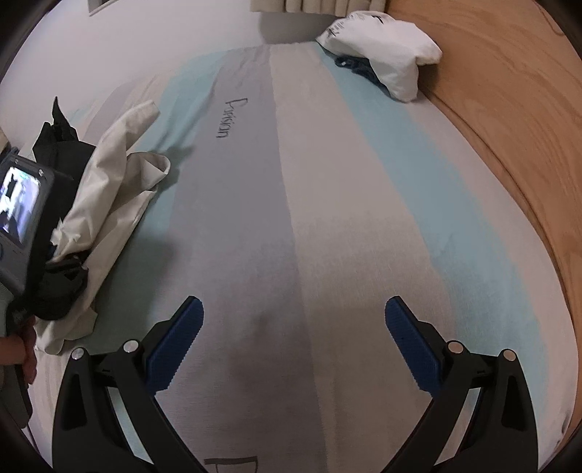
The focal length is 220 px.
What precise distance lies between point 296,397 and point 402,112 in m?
0.517

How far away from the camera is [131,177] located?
0.251m

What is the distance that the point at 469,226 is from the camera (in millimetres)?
241

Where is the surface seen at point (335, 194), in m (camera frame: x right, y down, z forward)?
(0.045, -0.051, 0.261)

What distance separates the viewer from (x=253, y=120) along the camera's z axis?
0.352 meters

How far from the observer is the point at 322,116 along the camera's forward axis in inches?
14.17

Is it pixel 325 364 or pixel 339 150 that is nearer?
pixel 325 364

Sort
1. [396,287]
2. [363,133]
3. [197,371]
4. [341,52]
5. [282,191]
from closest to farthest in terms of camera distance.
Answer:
[197,371], [396,287], [282,191], [363,133], [341,52]

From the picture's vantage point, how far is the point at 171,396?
0.437 feet

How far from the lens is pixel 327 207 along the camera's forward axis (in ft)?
0.819

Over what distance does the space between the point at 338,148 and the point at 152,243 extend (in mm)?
281

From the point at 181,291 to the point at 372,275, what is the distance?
181mm

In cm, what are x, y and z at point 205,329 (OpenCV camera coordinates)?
(-7.9, 7.9, 17.1)

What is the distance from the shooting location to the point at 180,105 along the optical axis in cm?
38.6

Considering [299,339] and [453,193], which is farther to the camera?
[453,193]

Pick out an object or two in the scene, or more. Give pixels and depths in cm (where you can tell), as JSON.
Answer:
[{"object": "wooden headboard", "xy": [509, 127]}, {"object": "white pillow", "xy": [386, 55], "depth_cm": 33.9}, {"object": "striped bed sheet", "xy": [327, 218], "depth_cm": 24.0}]

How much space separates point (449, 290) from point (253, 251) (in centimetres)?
20.7

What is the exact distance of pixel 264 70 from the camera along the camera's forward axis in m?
0.453
